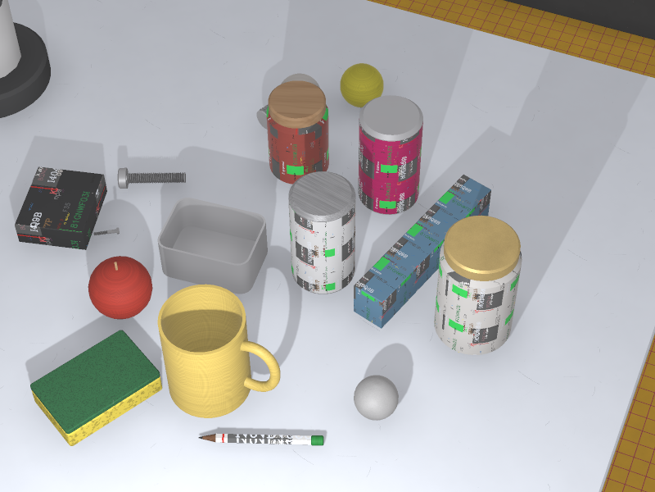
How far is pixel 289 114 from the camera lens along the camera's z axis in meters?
1.430

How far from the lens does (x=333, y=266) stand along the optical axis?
1372mm

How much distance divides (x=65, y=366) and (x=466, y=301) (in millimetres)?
390

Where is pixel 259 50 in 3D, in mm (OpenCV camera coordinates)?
(-82, -236, 1647)

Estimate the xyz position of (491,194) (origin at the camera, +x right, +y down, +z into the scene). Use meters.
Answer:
(0.180, -0.056, 1.494)

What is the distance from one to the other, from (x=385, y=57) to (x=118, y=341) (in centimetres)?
51.7

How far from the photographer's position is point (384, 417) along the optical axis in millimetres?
1292

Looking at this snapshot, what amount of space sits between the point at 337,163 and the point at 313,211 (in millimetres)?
217

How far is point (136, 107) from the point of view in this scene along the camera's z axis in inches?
62.43

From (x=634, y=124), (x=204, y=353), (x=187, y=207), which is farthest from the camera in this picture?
(x=634, y=124)

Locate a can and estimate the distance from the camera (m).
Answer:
(322, 232), 1.328 m

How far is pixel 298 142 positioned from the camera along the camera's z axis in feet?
4.747

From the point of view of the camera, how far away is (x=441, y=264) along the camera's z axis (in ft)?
4.224

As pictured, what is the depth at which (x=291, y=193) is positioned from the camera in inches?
52.59

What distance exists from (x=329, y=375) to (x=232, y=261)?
0.176 metres

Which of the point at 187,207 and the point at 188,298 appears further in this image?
the point at 187,207

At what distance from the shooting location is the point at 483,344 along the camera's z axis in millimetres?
1338

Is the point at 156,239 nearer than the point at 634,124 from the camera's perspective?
Yes

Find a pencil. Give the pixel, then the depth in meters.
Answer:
(265,439), 1.287 meters
